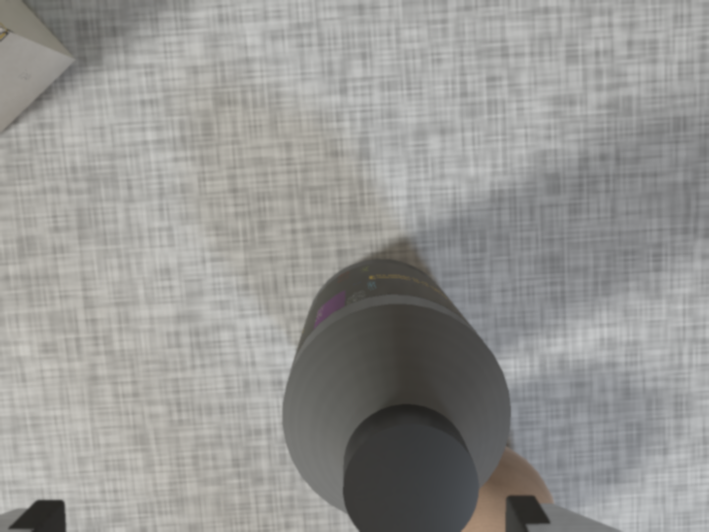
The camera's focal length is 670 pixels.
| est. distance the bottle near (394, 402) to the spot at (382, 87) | 6.3 inches |
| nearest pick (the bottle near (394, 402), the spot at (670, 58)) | The bottle near (394, 402) |
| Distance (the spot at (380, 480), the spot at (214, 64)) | 7.7 inches |
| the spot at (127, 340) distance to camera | 11.6 inches |
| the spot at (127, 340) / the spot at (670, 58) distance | 10.2 inches |
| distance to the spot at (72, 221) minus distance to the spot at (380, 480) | 5.5 inches |
